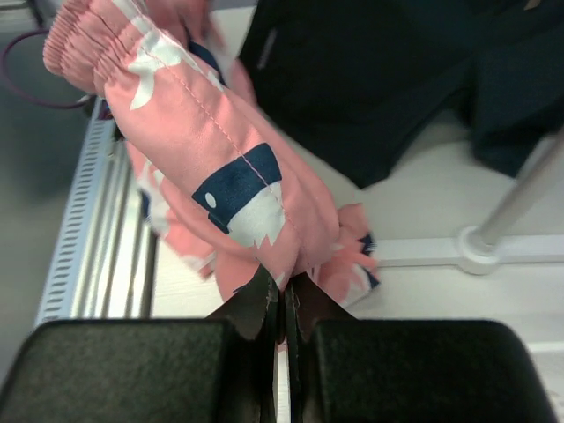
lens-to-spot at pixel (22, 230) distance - 490 millimetres
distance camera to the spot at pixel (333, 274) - 373 millimetres
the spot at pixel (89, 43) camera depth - 120 millimetres
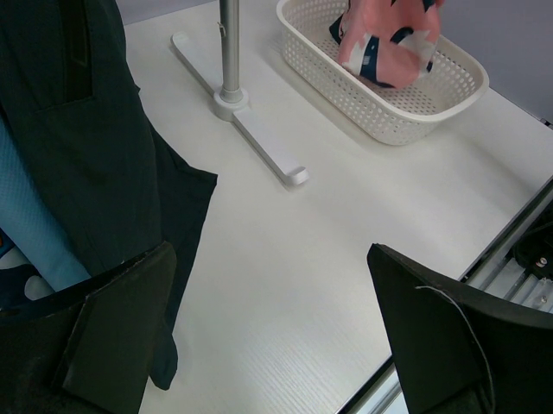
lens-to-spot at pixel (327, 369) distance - 359 millimetres
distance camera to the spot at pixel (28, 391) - 65 millimetres
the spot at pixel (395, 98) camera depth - 610 millimetres
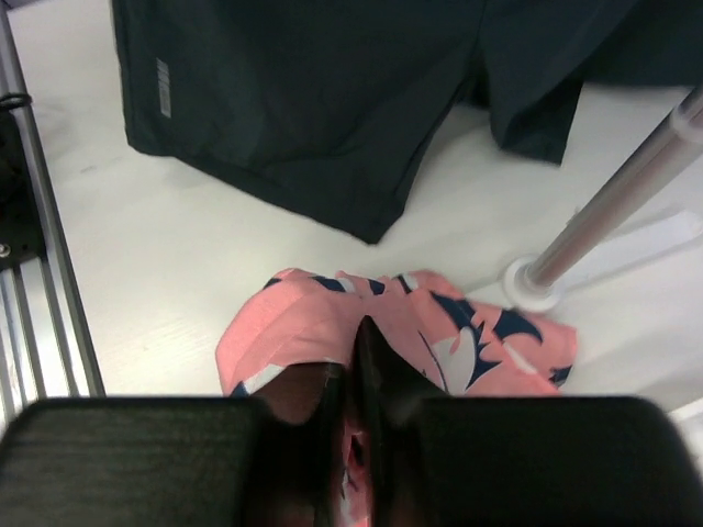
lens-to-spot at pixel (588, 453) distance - 31 millimetres
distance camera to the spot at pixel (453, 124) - 488 millimetres
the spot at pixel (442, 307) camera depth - 384 millimetres
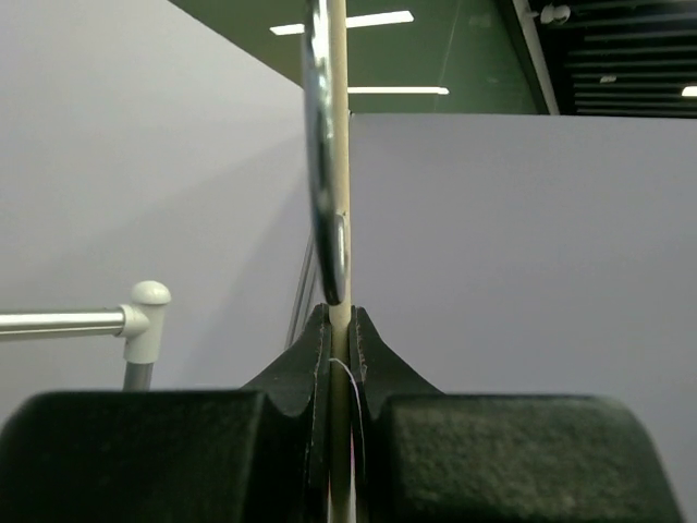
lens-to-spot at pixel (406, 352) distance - 866 millimetres
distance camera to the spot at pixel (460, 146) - 943 millimetres
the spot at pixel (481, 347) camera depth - 805 millimetres
